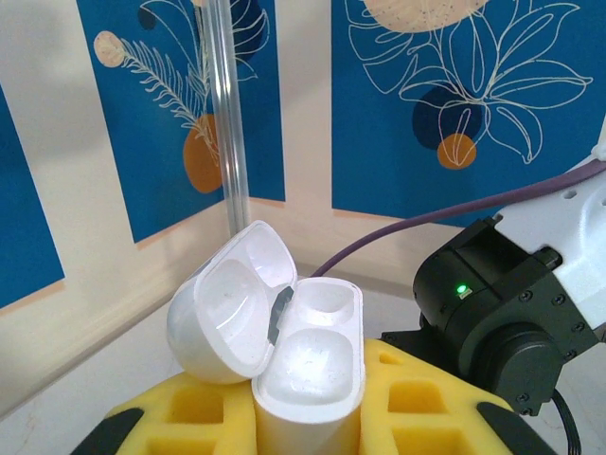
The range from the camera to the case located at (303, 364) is seven centimetres.
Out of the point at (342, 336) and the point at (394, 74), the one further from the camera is the point at (394, 74).
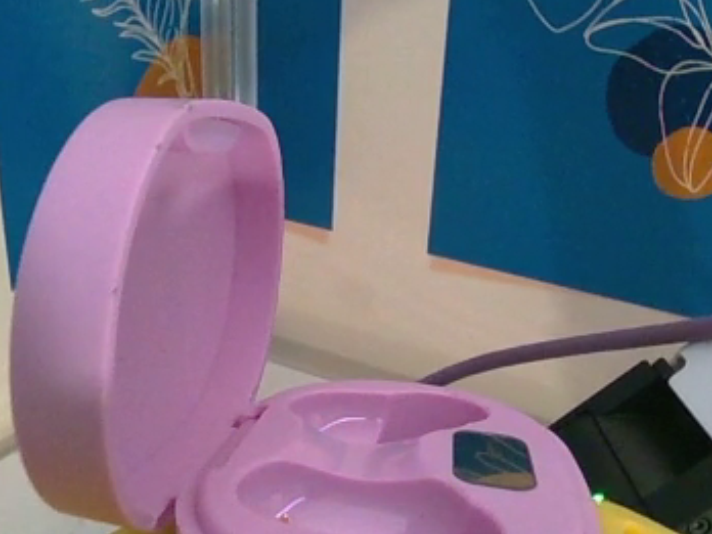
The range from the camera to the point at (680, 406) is twenty-three centimetres.
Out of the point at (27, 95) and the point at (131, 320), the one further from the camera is the point at (27, 95).
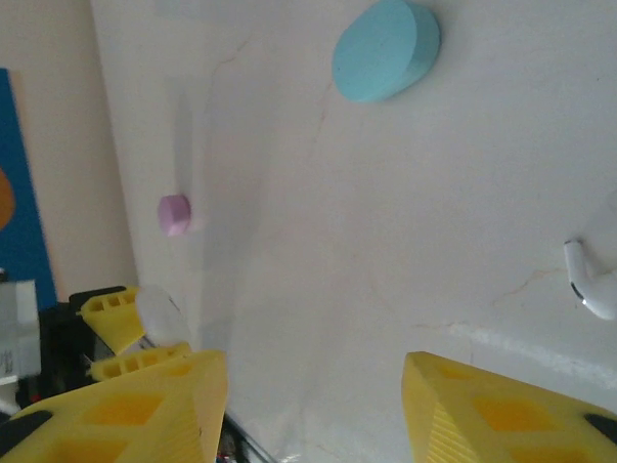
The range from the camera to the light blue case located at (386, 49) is nineteen centimetres.
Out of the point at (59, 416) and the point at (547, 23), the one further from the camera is the point at (547, 23).
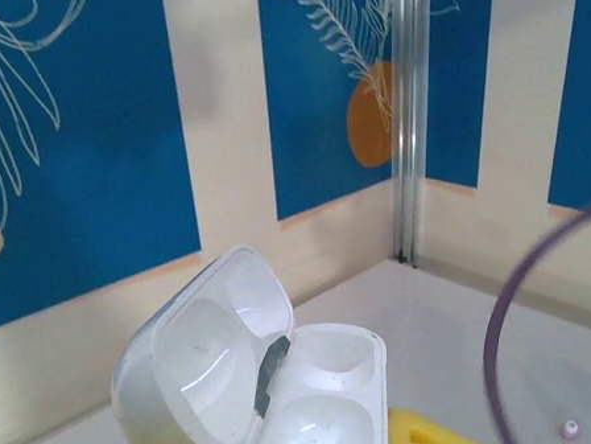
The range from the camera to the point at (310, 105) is seventy-three centimetres.
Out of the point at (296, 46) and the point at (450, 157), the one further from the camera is the point at (450, 157).
